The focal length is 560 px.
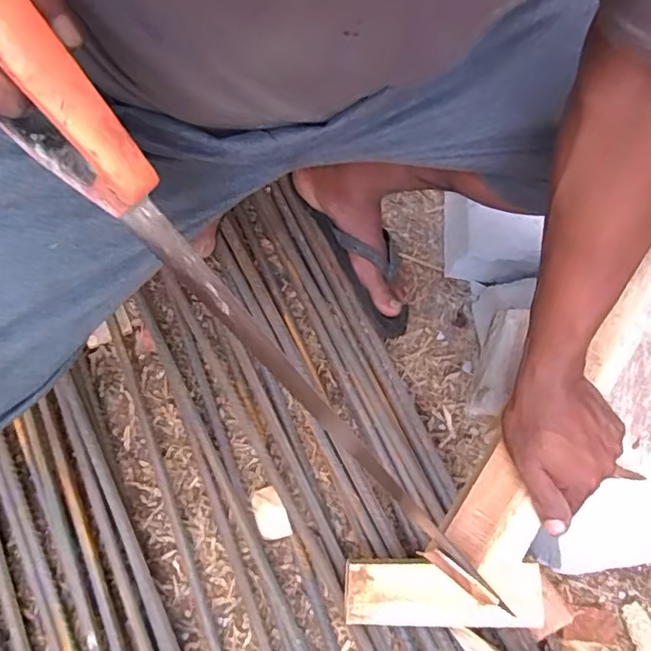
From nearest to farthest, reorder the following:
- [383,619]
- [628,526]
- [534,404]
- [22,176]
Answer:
[22,176], [534,404], [383,619], [628,526]

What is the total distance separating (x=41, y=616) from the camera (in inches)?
23.92

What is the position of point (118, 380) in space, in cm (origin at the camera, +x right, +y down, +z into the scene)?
(-25.7, 6.8, 69.2)

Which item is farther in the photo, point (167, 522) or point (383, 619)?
point (167, 522)

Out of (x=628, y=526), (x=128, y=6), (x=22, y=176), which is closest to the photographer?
(x=128, y=6)

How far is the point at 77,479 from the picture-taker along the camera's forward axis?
63.3 cm

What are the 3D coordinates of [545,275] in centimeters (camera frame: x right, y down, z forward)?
(16.0, -3.6, 41.3)

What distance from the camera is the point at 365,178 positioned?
25.76 inches

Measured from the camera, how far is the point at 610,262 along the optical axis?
0.380m

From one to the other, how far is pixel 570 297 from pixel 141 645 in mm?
550

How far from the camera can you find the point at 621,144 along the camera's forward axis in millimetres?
339

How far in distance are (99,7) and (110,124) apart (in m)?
0.081

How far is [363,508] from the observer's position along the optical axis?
638 mm

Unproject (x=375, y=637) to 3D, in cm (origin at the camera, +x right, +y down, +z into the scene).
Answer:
(5.4, 33.9, 61.4)

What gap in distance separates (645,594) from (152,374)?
0.666 m

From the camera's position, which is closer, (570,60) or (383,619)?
(570,60)

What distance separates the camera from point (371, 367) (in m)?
0.689

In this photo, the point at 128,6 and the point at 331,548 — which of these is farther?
the point at 331,548

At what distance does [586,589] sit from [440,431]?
25.8 cm

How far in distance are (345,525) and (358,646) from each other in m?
0.128

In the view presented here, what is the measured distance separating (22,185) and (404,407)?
1.538 feet

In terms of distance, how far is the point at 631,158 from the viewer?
341 mm

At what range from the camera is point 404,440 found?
0.655m
